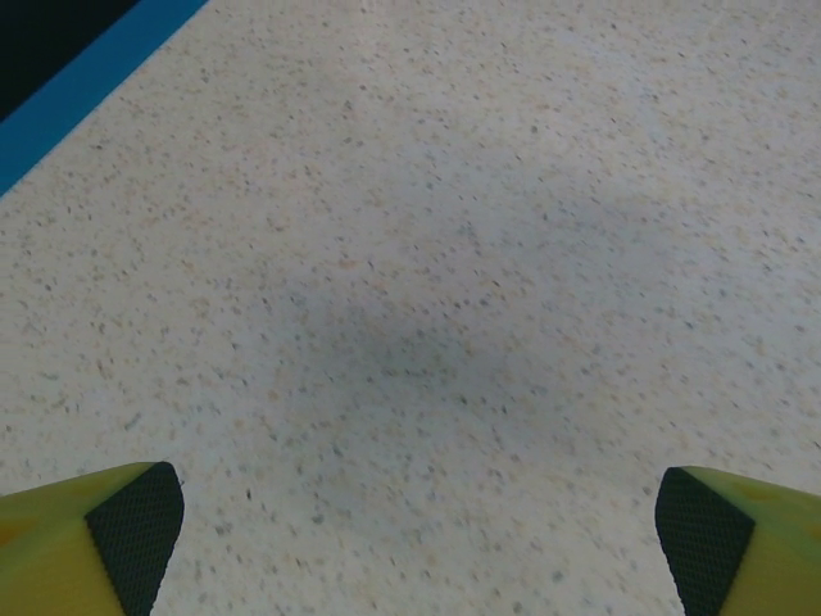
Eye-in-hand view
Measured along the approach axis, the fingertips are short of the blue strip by 219 mm.
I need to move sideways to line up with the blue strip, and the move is 212 mm to the left.
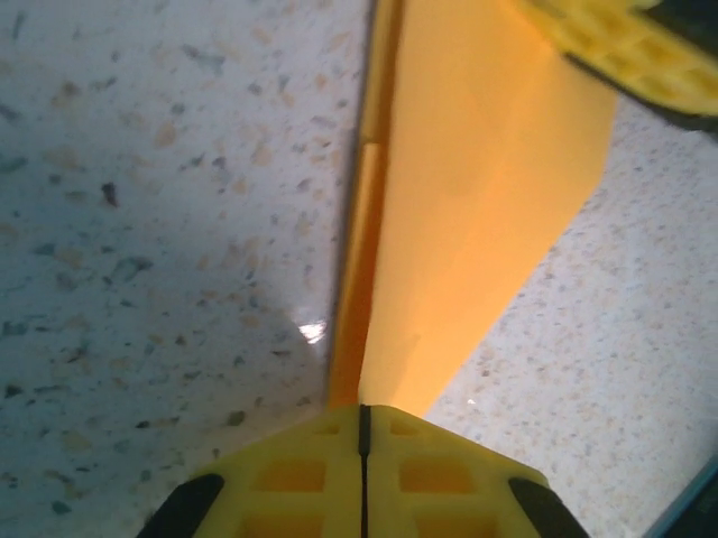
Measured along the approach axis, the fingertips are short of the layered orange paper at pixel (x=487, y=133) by 47 mm.
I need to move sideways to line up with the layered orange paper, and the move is 30 mm to the right.
